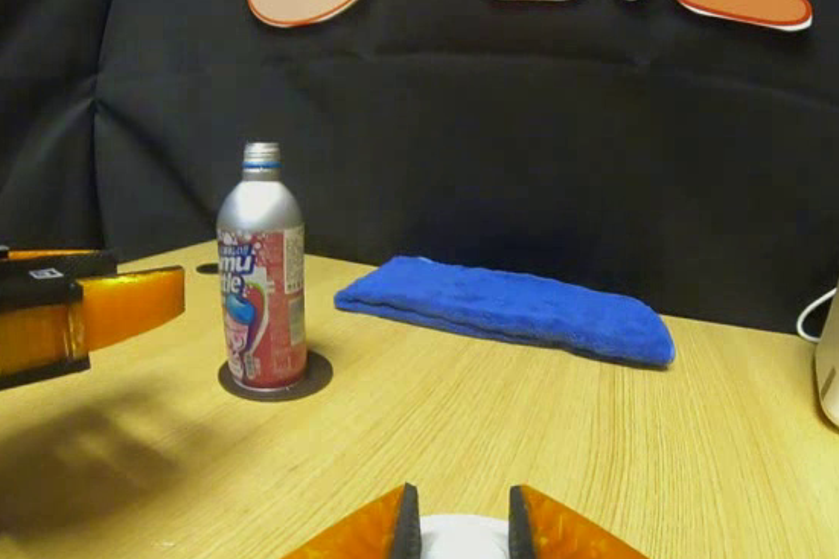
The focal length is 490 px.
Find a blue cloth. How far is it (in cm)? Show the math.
Pixel: (512, 306)
Endpoints: (358, 280), (669, 334)
Size in pixels = sqrt((669 - 358)^2 + (334 - 280)^2) = 316 px
Physical size: about 36.3 cm
Distance = focal length * physical size / size in pixels = 490 * 36.3 / 316 = 56.3 cm
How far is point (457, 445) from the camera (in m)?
0.316
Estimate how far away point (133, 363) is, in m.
0.377
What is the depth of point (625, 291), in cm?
59.0
